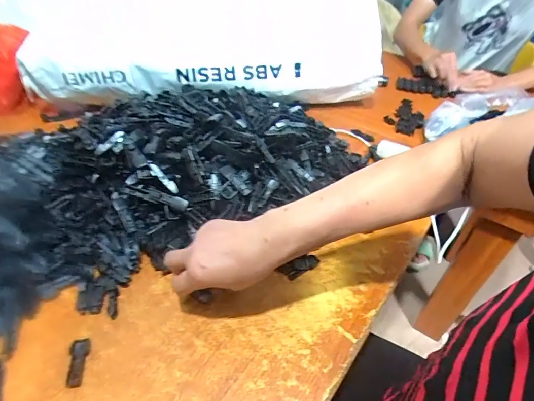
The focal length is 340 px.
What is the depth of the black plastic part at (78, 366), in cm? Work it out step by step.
Endpoints: (83, 338), (70, 388)
True size: about 5.5 cm
Size in the image = sqrt((83 - 70)^2 + (388 - 338)^2) = 52 px
Distance = focal length * true size / size in the image = 340 * 5.5 / 52 = 36.0 cm
